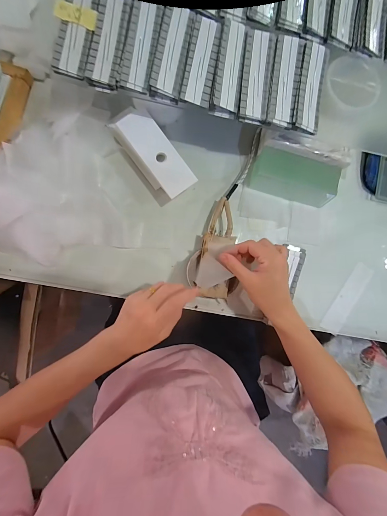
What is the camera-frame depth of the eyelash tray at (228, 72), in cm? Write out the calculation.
Opposite edges: (236, 21), (223, 114)
Actual size parallel to the image plane ≈ 13.3 cm
Apparent size = √((236 - 223)² + (114 - 21)²) = 94 px
Focal length ≈ 240 px
Distance from the camera = focal length · actual size / apparent size = 240 · 13.3 / 94 = 34.0 cm
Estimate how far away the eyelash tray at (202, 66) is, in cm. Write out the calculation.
Opposite edges: (209, 17), (194, 104)
Actual size parallel to the image plane ≈ 12.3 cm
Apparent size = √((209 - 194)² + (104 - 17)²) = 88 px
Distance from the camera = focal length · actual size / apparent size = 240 · 12.3 / 88 = 33.5 cm
